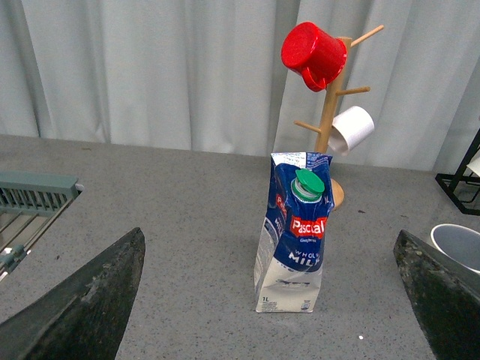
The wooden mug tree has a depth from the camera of 48.0 cm.
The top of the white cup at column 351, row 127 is 16.9 cm above the table.
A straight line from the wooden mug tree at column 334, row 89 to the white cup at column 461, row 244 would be 28.7 cm long.
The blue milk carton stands 19.9 cm high.
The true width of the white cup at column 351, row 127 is 8.7 cm.
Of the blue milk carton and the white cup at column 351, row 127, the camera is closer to the blue milk carton.
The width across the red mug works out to 9.0 cm.
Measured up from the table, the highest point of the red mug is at 30.1 cm.
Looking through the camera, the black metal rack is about 62.7 cm away.
